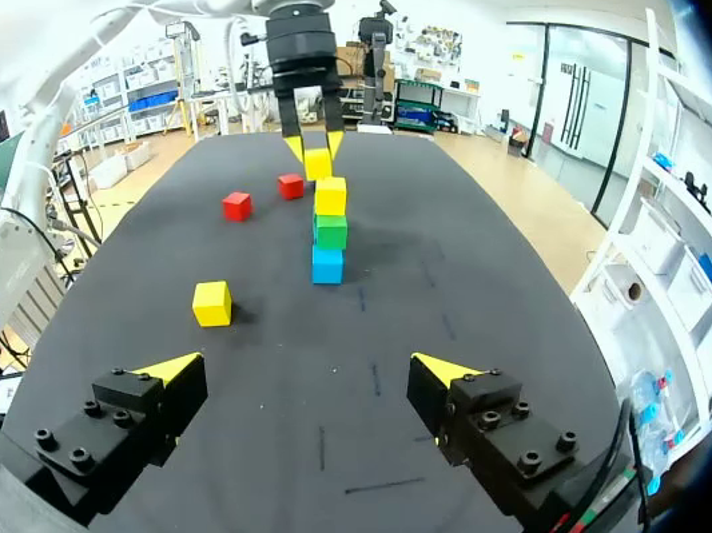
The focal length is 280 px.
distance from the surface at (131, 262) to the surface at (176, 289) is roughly 10.3 cm
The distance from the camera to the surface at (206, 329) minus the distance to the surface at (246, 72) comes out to -146.3 cm.
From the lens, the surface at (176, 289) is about 26.6 cm away.
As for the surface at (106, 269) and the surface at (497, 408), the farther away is the surface at (106, 269).
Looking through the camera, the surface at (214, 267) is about 29.6 cm away.
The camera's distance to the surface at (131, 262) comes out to 28.5 cm.
